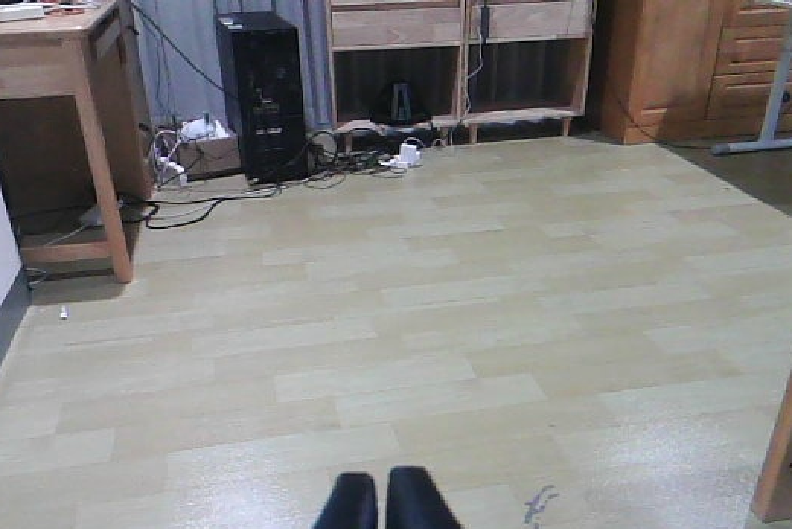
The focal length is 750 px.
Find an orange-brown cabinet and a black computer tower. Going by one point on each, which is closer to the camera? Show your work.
Orange-brown cabinet: pixel (673, 67), depth ≈ 324.4 cm
Black computer tower: pixel (258, 75), depth ≈ 286.3 cm
Compare the depths: 286.3 < 324.4
Answer: black computer tower
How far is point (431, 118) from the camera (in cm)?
344.6
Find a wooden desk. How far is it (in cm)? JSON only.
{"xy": [57, 75], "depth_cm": 198.9}
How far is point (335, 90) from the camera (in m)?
3.434
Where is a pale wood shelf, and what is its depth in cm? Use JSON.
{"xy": [460, 54], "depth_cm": 326.4}
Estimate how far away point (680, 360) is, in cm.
182.4
